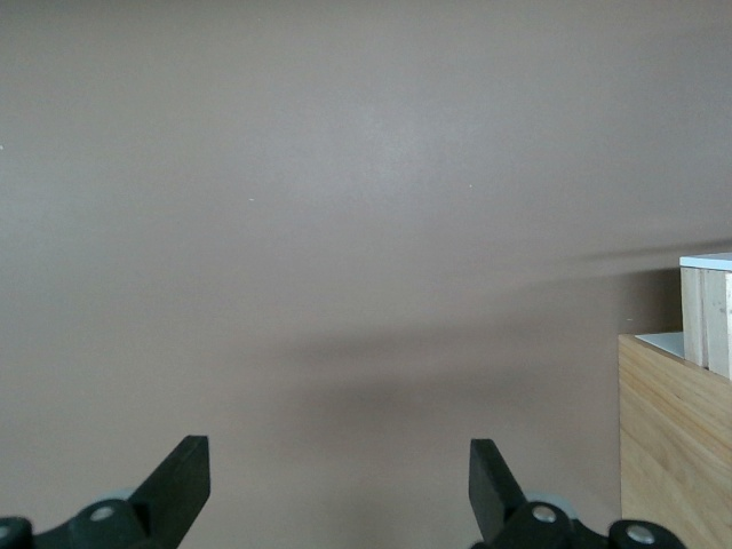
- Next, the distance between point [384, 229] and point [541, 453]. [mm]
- About 362 mm
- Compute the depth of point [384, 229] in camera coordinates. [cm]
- About 54.6 cm
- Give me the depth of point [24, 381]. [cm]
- About 60.4 cm
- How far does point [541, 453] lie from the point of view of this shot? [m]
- About 0.585 m
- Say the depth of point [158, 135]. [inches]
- About 21.4 in
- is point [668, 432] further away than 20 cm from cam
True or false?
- True
